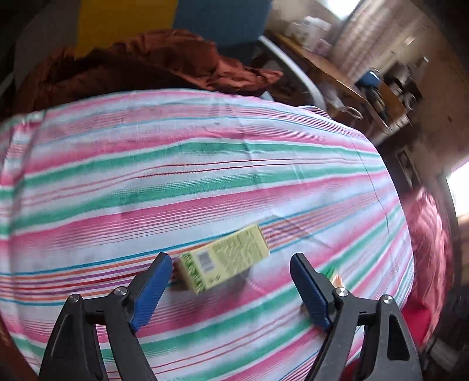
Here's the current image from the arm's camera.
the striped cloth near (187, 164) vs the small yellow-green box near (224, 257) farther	The striped cloth.
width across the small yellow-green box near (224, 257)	1.2 in.
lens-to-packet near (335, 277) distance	7.3 in.
